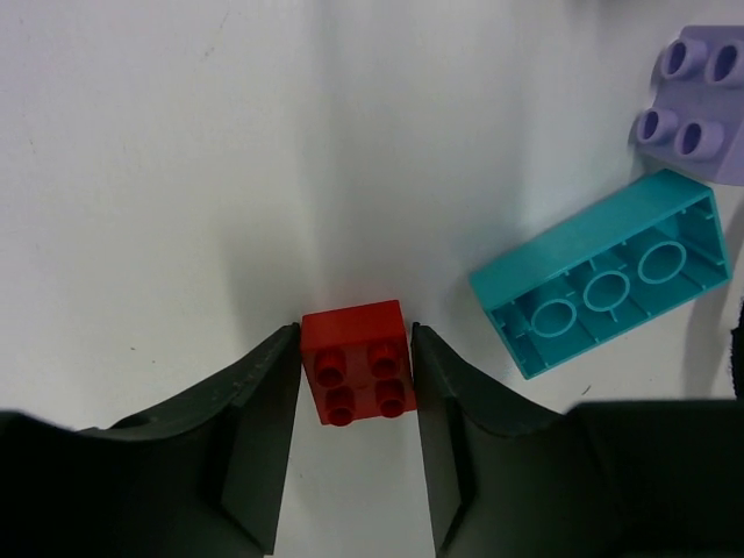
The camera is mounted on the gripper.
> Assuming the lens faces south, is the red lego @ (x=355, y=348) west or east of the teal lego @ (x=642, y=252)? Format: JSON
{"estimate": "east"}
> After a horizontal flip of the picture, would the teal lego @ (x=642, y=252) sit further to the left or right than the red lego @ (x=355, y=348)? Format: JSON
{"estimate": "left"}
